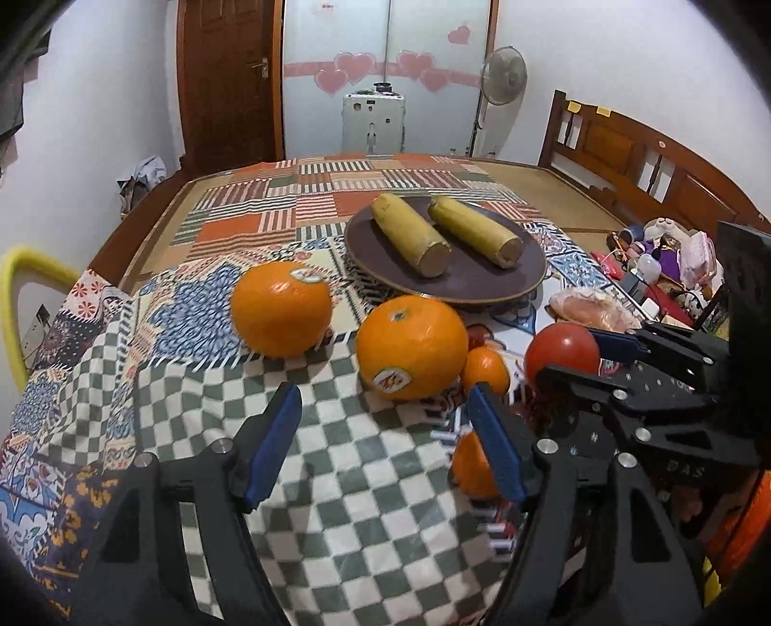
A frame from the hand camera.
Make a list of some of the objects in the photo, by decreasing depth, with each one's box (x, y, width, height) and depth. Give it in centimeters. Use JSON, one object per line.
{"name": "white cabinet", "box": [343, 91, 62, 64], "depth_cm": 148.3}
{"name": "dark brown plate", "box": [345, 196, 201, 109], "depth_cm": 25.2}
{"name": "yellow corn cob piece", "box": [428, 196, 96, 73], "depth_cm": 23.9}
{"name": "yellow corn cob piece", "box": [371, 193, 80, 85], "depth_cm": 23.6}
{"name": "orange fruit", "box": [231, 261, 102, 97], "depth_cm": 15.8}
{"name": "orange fruit", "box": [461, 347, 49, 49], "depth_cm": 15.7}
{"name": "orange fruit", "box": [356, 295, 112, 105], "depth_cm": 14.3}
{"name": "orange fruit", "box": [451, 431, 48, 69], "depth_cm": 11.6}

